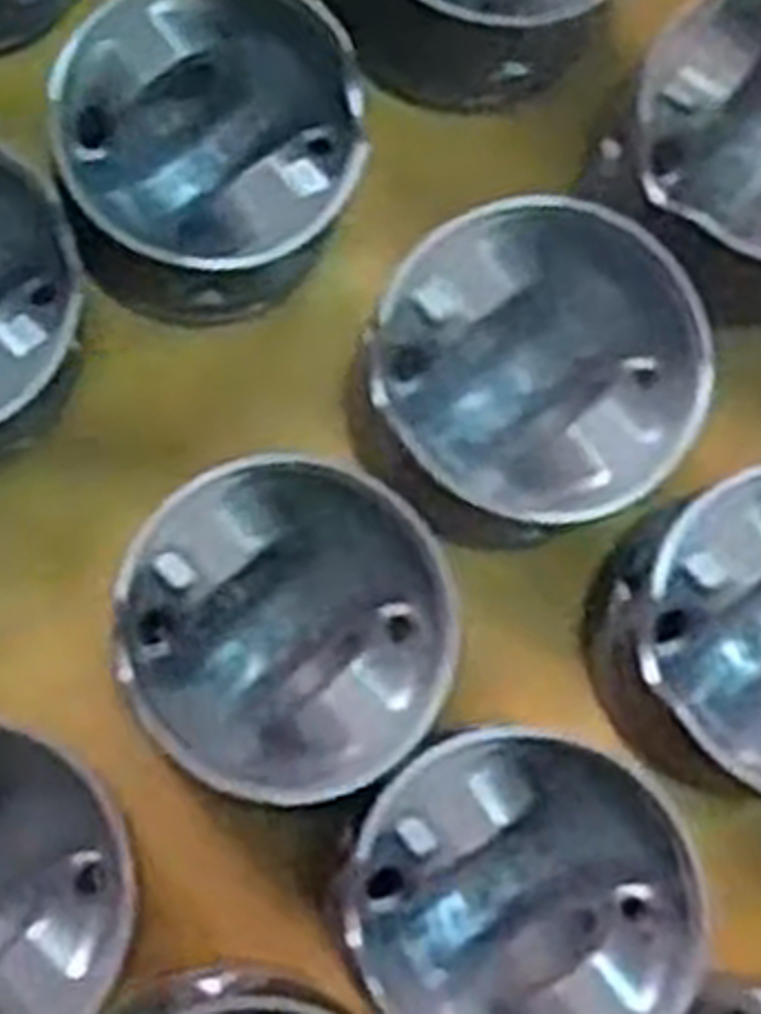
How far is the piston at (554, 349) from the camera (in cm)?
51.3
